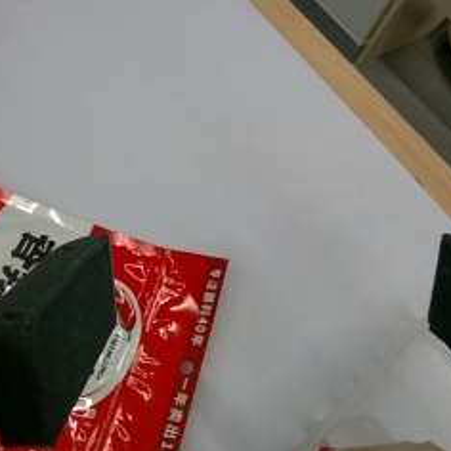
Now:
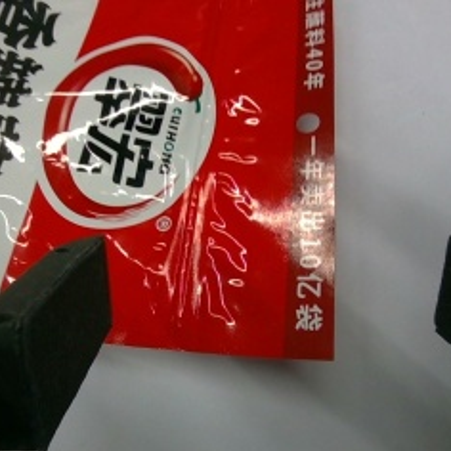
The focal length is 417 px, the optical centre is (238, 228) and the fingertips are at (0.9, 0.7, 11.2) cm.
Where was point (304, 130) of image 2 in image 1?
[183, 372]
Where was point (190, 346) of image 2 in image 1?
out of view
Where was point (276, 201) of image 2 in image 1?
[157, 412]
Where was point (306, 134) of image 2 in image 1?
[183, 375]
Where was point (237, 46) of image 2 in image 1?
[162, 300]
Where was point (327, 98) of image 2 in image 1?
[200, 355]
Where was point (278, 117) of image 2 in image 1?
[171, 359]
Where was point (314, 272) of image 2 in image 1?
out of view
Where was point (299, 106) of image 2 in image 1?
[184, 355]
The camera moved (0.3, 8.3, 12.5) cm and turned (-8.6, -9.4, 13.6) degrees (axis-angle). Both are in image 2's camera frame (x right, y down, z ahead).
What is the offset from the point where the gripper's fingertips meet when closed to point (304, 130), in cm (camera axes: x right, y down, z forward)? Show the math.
Match in image 1: (183, 372)
Lens distortion: small
With the camera's turn undone = (183, 372) rotated by (8.6, 9.4, -13.6) degrees = (279, 306)
Shift in y = 306 - 130 = 176 px
Pixels from centre = 306 - 228 = 78 px
Depth = (focal length * move down - pixels from centre * move ahead) / shift = (417 * 8.3 - 78 * 12.5) / 176 = (3461.1 - 975) / 176 = 2486.1 / 176 = 14.1 cm
Right of the camera = (x - centre x) * depth / focal length = (304 - 238) * 14.1 / 417 = 2.2 cm
Down from the camera = (y - centre y) * depth / focal length = (130 - 228) * 14.1 / 417 = -3.3 cm
Offset = (right, down, depth) - fingertips = (2.2, -3.3, 14.1) - (0.9, 0.7, 11.2) = (1.3, -4.0, 2.9) cm
Between the fingers? no
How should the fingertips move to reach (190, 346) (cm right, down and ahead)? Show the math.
Match in image 1: out of view, so can't triangulate
Estimated depth: about 11.9 cm
Right of the camera = (x - centre x) * depth / focal length = (190 - 238) * 11.9 / 417 = -1.4 cm
Down from the camera = (y - centre y) * depth / focal length = (346 - 228) * 11.9 / 417 = 3.4 cm
Offset = (right, down, depth) - fingertips = (-1.4, 3.4, 11.9) - (0.9, 0.7, 11.2) = (-2.3, 2.7, 0.7) cm
Between the fingers? no
